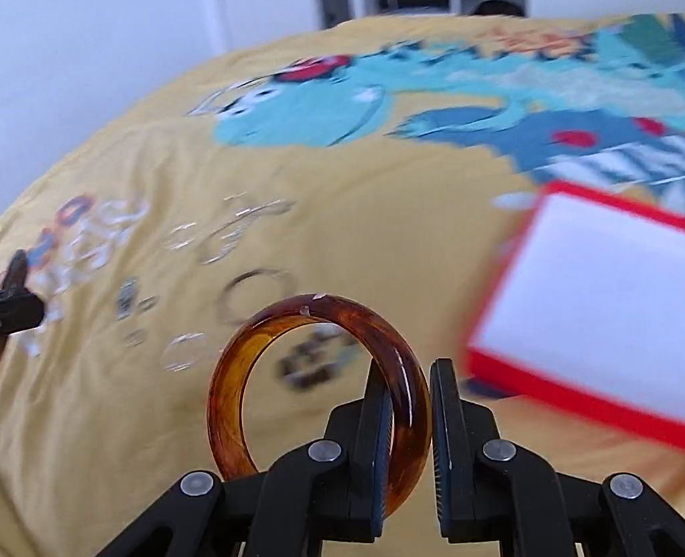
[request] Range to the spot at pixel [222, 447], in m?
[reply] approximately 0.120 metres
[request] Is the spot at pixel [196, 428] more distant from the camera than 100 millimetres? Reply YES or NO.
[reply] YES
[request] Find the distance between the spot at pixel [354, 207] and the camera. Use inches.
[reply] approximately 17.0 inches
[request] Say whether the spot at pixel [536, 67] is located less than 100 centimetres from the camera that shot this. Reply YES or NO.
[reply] YES
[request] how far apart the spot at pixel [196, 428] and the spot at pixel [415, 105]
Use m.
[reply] approximately 0.535 metres
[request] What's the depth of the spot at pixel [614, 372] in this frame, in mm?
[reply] approximately 238 millimetres
